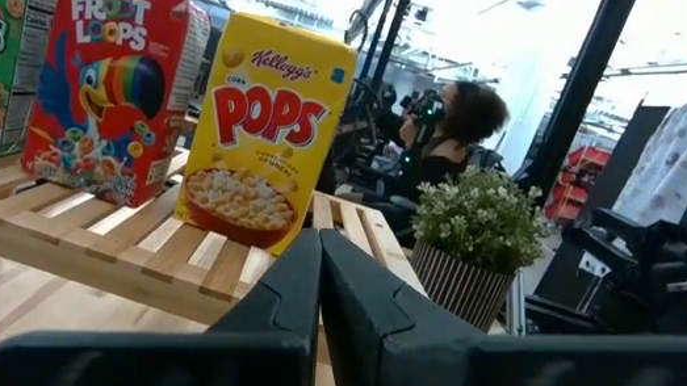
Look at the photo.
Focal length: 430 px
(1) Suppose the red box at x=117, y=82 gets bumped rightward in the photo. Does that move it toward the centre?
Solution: yes
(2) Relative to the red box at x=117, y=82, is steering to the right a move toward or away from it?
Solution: away from
